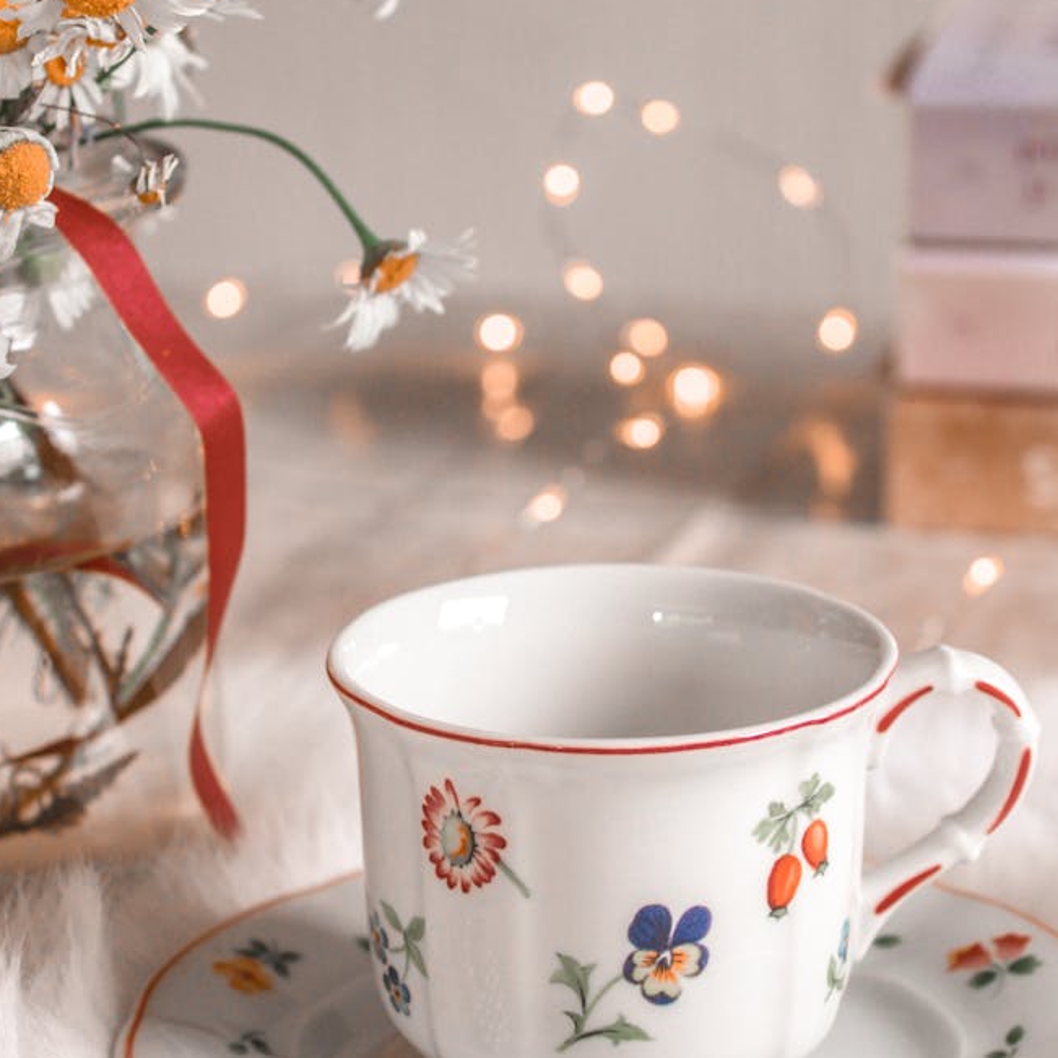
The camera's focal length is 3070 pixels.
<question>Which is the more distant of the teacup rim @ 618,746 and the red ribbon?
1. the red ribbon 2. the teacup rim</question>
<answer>1</answer>
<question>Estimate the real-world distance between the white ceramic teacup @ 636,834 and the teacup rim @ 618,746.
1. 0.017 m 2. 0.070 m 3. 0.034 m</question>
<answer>1</answer>
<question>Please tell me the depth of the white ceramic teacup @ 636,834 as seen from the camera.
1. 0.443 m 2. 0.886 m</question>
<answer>1</answer>
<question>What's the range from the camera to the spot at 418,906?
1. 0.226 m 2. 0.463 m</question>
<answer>2</answer>
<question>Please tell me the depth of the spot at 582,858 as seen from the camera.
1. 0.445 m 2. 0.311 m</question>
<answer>1</answer>
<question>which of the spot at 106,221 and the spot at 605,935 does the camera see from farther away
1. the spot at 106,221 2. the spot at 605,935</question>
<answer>1</answer>
